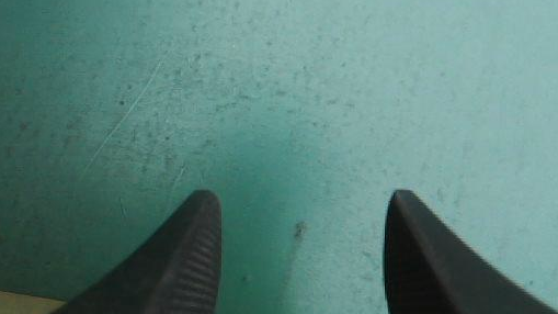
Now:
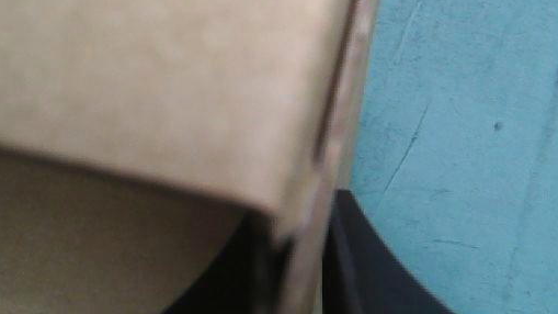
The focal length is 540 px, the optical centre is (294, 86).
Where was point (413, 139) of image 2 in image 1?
hidden
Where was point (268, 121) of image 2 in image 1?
out of view
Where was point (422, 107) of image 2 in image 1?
hidden
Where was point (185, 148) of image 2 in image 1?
out of view
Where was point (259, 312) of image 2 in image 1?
on the gripper
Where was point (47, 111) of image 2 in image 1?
out of view
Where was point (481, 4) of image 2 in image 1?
[236, 168]
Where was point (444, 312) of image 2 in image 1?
on the gripper
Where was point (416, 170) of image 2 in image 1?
out of view
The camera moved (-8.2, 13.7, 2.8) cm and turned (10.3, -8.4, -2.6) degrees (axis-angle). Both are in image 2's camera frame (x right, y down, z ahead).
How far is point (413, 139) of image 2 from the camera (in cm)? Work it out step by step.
Match in image 1: hidden, so can't triangulate
Estimated depth ≈ 24.5 cm
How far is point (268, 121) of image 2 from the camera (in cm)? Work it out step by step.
Match in image 1: out of view, so can't triangulate
Estimated depth ≈ 16.5 cm
